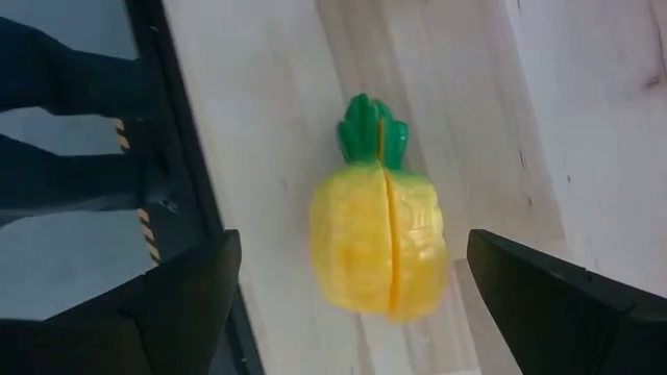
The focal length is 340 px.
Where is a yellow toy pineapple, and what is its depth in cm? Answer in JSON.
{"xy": [377, 247], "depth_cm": 11.2}
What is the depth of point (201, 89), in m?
0.157
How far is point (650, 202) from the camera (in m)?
0.123
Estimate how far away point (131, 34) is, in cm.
16.1
